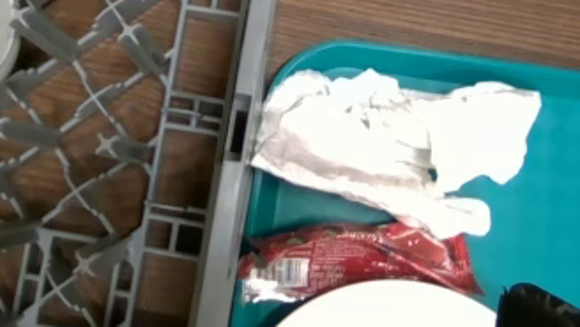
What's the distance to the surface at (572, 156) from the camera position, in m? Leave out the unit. 0.363
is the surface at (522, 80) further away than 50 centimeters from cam no
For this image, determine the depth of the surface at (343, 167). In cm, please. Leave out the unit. 32.1
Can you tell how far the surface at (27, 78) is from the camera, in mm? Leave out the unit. 318
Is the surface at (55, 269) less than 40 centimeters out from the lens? yes
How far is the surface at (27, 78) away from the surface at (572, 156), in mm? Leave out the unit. 326
